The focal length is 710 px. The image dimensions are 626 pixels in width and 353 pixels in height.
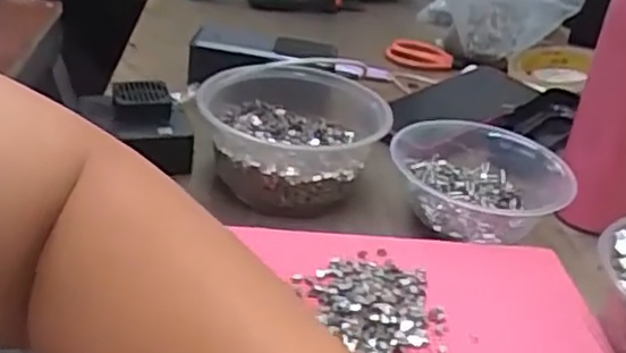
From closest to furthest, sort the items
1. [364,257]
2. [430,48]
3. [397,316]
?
[397,316], [364,257], [430,48]

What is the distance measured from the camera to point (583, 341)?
0.40m

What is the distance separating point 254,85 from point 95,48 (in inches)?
18.80

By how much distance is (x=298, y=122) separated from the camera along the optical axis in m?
0.56

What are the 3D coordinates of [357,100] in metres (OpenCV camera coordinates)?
(0.034, -0.058, 0.545)

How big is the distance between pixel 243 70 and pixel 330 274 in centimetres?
20.5

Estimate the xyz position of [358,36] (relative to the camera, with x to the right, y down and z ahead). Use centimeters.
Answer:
(6.1, -18.6, 94.3)

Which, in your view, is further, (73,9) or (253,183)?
(73,9)

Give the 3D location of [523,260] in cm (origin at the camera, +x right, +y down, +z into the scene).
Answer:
(13.5, 5.4, 46.3)

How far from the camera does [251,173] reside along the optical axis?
469mm

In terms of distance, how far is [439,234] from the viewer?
19.28 inches

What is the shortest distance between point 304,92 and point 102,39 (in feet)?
1.62

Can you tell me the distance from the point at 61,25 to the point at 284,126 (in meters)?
0.50

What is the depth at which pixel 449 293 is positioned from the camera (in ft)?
1.38

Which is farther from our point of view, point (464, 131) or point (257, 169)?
point (464, 131)

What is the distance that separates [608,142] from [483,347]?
0.20 metres

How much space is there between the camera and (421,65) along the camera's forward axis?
78.2 cm

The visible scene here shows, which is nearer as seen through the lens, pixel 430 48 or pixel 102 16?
pixel 430 48

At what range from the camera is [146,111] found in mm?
525

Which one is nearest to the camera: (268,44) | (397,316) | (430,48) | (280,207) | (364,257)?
(397,316)

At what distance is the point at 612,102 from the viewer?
1.600ft

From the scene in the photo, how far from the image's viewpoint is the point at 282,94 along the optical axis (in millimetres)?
554

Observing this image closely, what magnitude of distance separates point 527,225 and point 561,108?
187mm
